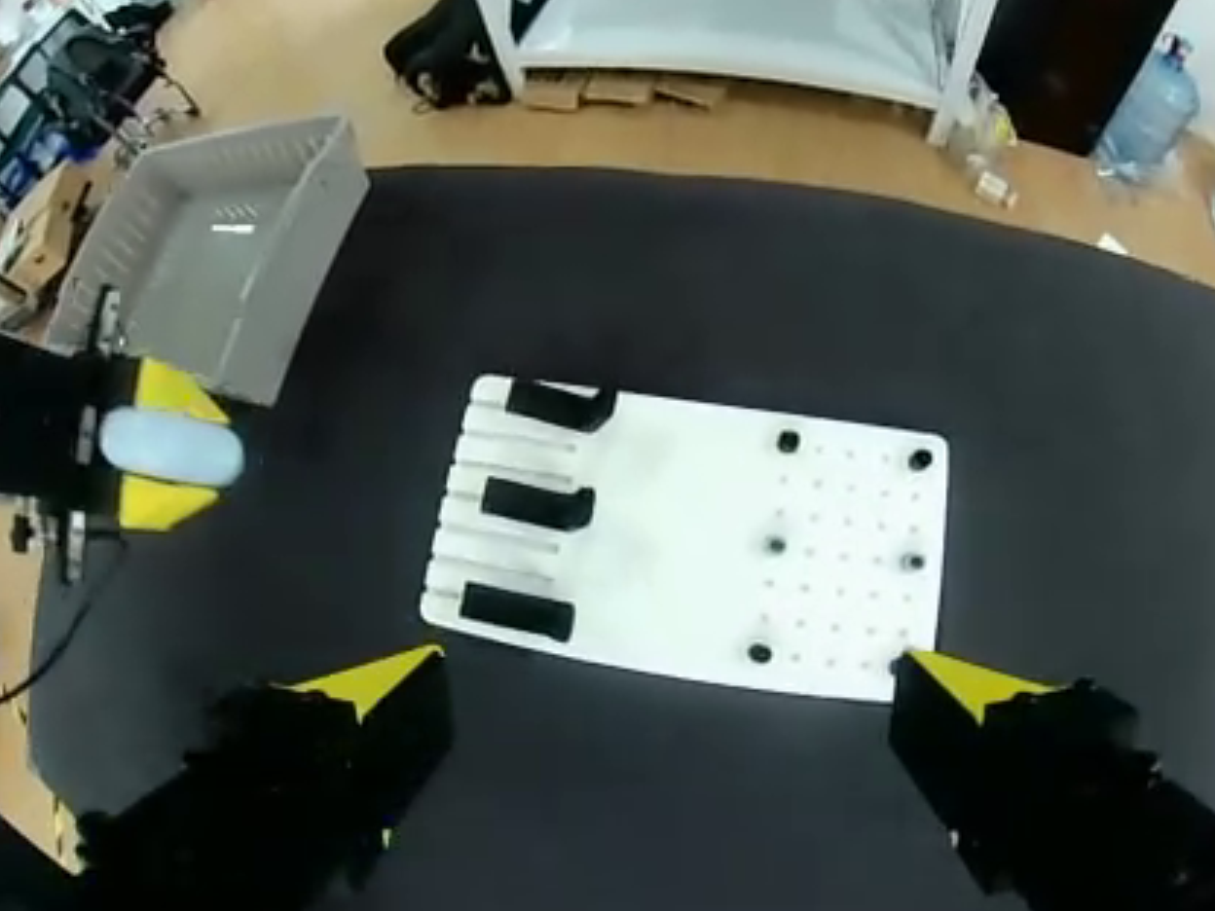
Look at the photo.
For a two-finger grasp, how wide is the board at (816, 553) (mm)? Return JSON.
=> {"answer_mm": 158}
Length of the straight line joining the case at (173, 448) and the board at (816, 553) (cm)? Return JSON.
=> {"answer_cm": 30.9}
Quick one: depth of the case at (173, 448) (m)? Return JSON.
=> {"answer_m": 0.146}
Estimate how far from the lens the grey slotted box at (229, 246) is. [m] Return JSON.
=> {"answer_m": 0.451}
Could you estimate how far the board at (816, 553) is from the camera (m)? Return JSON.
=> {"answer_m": 0.338}
